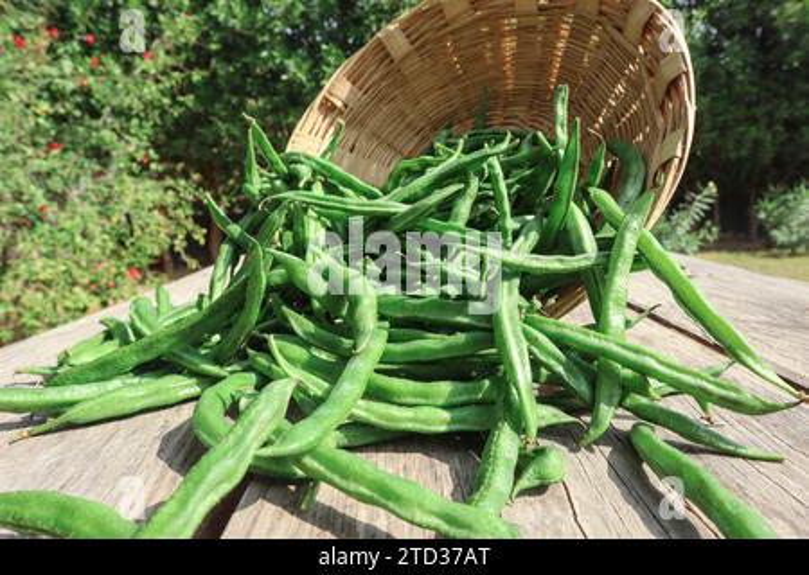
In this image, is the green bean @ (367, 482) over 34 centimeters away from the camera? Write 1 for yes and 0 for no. 0
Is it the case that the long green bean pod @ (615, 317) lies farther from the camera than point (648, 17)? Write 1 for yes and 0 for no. 0
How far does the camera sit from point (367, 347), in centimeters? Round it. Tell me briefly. From the lens, point (367, 347) is about 33 centimeters away.
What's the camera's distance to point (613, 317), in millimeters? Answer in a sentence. From where the picture was taken, point (613, 317) is about 341 millimeters away.
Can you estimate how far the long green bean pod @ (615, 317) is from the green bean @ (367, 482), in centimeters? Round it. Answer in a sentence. As the crow flies, the green bean @ (367, 482) to the long green bean pod @ (615, 317) is 14 centimeters.
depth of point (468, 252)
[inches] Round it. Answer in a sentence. Relative to the camera, point (468, 252) sits at a depth of 15 inches.
